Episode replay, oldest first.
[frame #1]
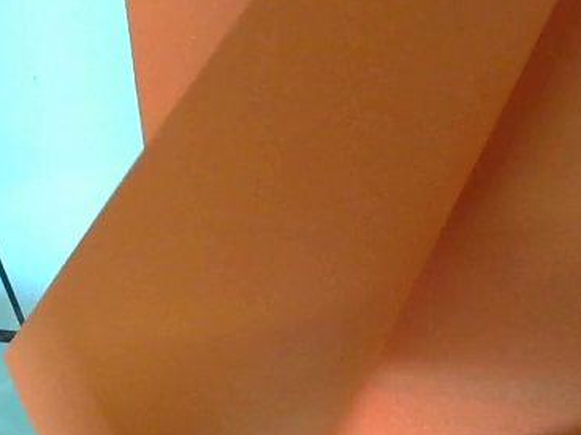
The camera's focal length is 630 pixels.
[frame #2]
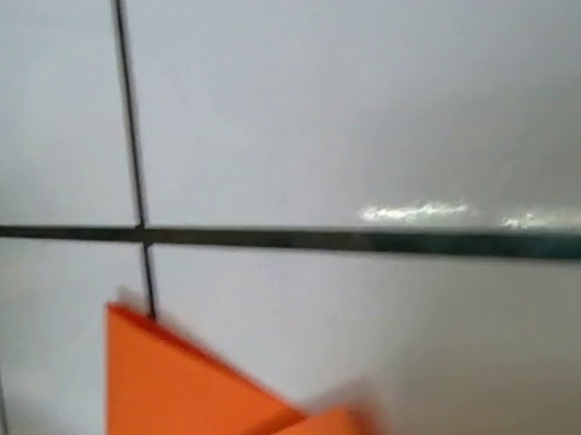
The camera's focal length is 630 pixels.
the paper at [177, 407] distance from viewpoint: 13.2 cm.
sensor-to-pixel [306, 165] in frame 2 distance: 10.3 cm.
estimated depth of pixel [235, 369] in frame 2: 12.2 cm.
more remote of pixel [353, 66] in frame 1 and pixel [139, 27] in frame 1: Pixel [139, 27] in frame 1.
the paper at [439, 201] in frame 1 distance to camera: 7.3 cm.
